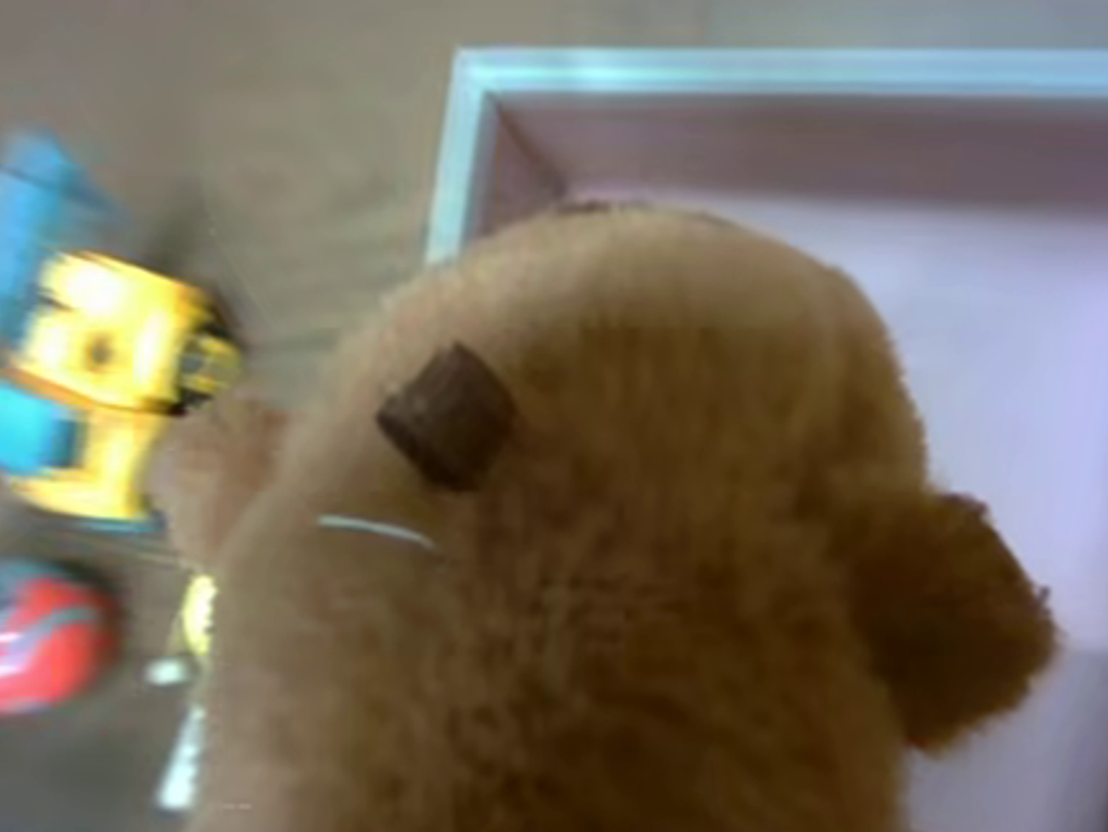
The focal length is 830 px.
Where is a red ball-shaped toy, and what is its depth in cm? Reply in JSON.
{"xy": [21, 641], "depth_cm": 29.5}
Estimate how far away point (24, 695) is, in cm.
30.2
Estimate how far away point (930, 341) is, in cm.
25.3
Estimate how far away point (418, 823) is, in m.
0.07
